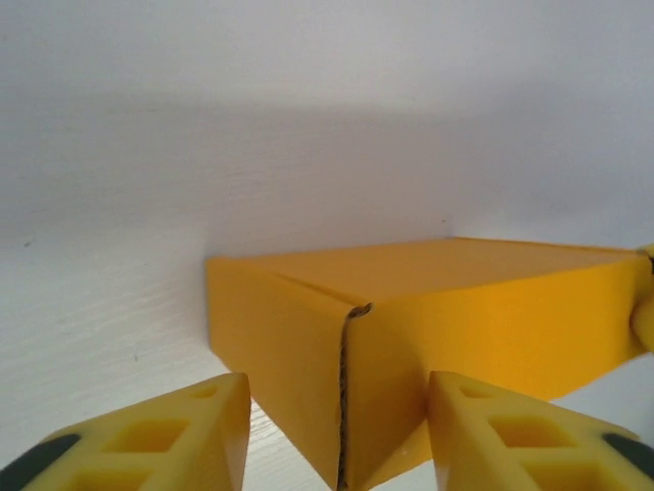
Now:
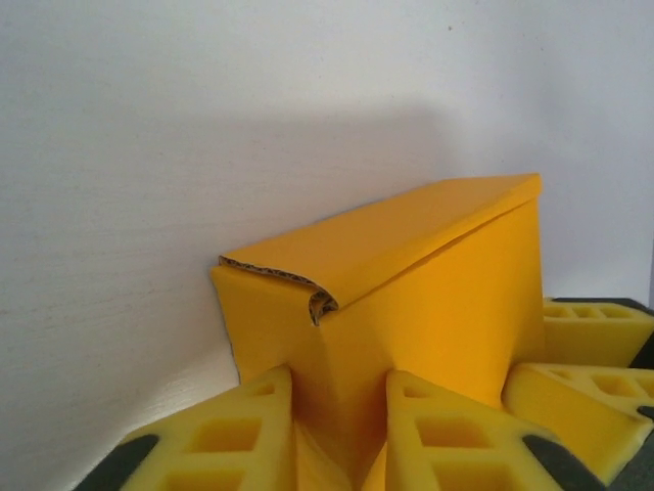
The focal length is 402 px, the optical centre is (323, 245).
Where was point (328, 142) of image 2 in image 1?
[321, 20]
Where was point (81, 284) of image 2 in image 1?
[192, 99]
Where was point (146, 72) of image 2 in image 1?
out of view
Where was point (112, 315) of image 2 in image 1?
[210, 118]
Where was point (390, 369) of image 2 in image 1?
moved
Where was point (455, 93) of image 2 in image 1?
out of view
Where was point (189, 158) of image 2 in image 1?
[236, 32]
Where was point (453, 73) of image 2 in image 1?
out of view
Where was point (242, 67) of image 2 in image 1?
out of view
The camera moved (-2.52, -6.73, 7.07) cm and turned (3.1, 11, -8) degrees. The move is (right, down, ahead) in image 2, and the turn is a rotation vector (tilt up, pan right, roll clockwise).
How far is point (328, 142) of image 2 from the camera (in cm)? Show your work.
In image 1: (321, 20)
Lens distortion: small
With the camera's turn undone = (321, 20) rotated by (-3.1, -11, 8) degrees = (274, 42)
Disparity in y = 42 − 142 = -100 px
Pixels from centre = 42 − 245 = -203 px
Depth = (focal length × move down − pixels from centre × move ahead) ÷ disparity = (402 × (-6.73) − (-203) × 7.07) ÷ (-100) = (-2705.46 − (-1435.21)) ÷ (-100) = -1270.25 ÷ (-100) = 12.7 cm
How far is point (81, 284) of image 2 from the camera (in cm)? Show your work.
In image 1: (192, 99)
Lens distortion: small
With the camera's turn undone = (192, 99) rotated by (-3.1, -11, 8) degrees = (126, 89)
Disparity in y = 89 − 284 = -195 px
Pixels from centre = 89 − 245 = -156 px
Depth = (focal length × move down − pixels from centre × move ahead) ÷ disparity = (402 × (-6.73) − (-156) × 7.07) ÷ (-195) = (-2705.46 − (-1102.92)) ÷ (-195) = -1602.54 ÷ (-195) = 8.2 cm
